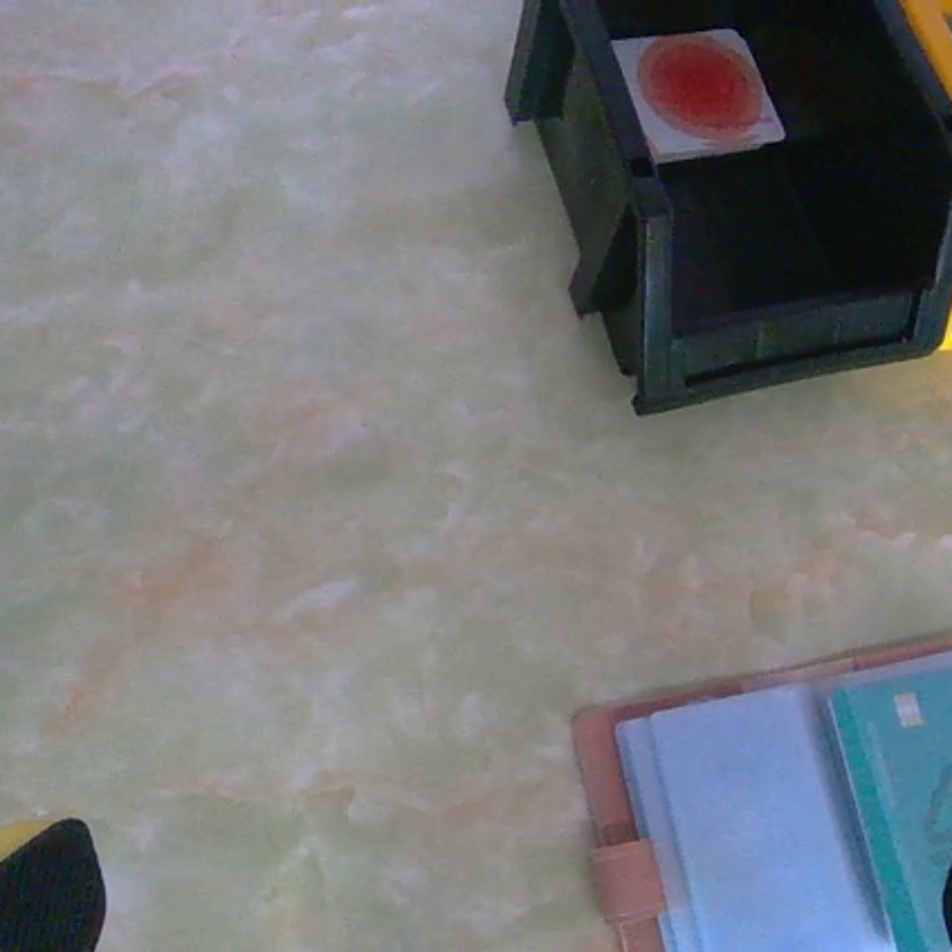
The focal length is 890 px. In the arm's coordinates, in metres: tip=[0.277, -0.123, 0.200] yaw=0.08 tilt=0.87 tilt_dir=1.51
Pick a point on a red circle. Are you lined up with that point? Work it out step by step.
Red circle: pixel (699, 93)
Where the gripper would land if it went straight down: (425, 840)
Gap right in the picture ≈ 0.094 m
Gap up in the picture ≈ 0.288 m
Picture right, in the arm's axes = (cos(yaw), sin(yaw)) = (cos(0.08), sin(0.08)) = (0.997, 0.080)
Picture up, in the arm's axes = (-sin(yaw), cos(yaw)) = (-0.080, 0.997)
Move = gap right × picture right + gap up × picture up = 0.094 × (0.997, 0.080) + 0.288 × (-0.080, 0.997) = (0.071, 0.295) m
Target = tip + move = (0.277, -0.123) + (0.071, 0.295) = (0.348, 0.172) m
Distance to move = √(0.071² + 0.295²) = 0.303 m
Lined up (within 0.02 m)? 0.303 ≥ 0.02, so no
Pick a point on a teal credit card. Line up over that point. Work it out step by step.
Teal credit card: pixel (930, 786)
Where the gripper would land if it went straight down: (425, 840)
Gap right in the picture ≈ 0.163 m
Gap up in the picture ≈ 0.019 m
Picture right, in the arm's axes = (cos(yaw), sin(yaw)) = (cos(0.08), sin(0.08)) = (0.997, 0.080)
Picture up, in the arm's axes = (-sin(yaw), cos(yaw)) = (-0.080, 0.997)
Move = gap right × picture right + gap up × picture up = 0.163 × (0.997, 0.080) + 0.019 × (-0.080, 0.997) = (0.161, 0.032) m
Target = tip + move = (0.277, -0.123) + (0.161, 0.032) = (0.438, -0.091) m
Distance to move = √(0.161² + 0.032²) = 0.164 m
Lined up before moving (within 0.02 m)? 0.164 ≥ 0.02, so no
